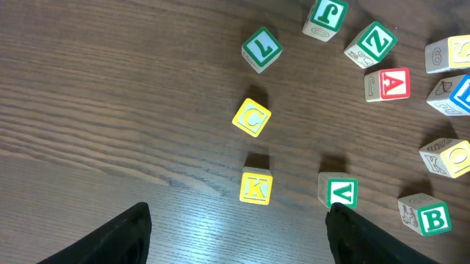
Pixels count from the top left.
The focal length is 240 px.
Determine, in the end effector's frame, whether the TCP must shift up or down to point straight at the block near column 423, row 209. Down.
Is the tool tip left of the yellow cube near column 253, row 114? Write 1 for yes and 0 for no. 1
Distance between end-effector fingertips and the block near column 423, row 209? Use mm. About 239 mm.
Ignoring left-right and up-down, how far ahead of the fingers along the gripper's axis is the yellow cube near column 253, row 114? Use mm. About 148 mm.
